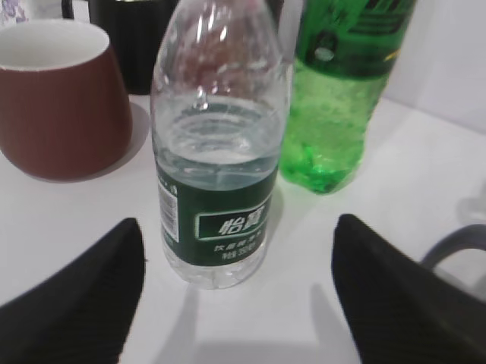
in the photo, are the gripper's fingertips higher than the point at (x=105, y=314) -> yes
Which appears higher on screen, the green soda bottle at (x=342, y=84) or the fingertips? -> the green soda bottle at (x=342, y=84)
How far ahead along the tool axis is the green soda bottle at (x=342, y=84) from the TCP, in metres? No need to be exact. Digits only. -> 0.11
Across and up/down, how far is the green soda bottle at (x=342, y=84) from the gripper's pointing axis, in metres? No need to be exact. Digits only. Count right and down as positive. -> (0.06, -0.03)
